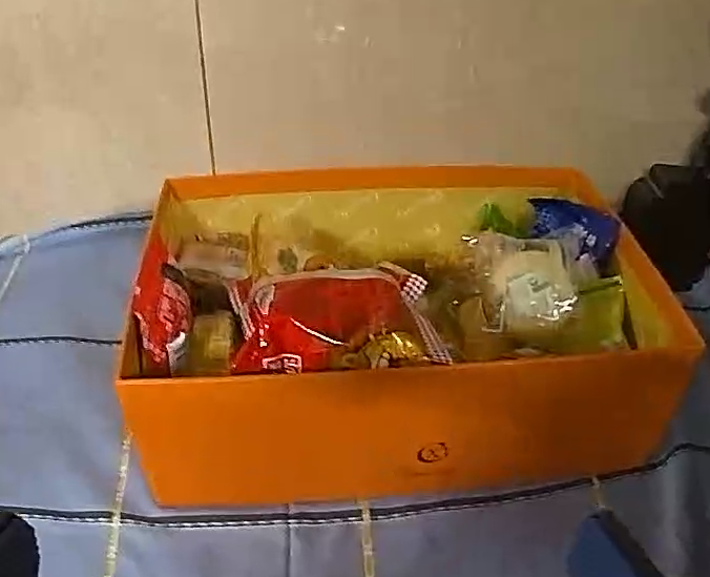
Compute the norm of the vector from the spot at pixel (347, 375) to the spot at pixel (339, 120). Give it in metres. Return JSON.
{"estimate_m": 0.308}
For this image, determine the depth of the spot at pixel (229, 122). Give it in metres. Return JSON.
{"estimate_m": 0.544}
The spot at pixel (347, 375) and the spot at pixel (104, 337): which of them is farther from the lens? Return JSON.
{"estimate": "spot at pixel (104, 337)"}
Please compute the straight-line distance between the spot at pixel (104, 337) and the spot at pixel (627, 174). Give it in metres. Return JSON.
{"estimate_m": 0.501}
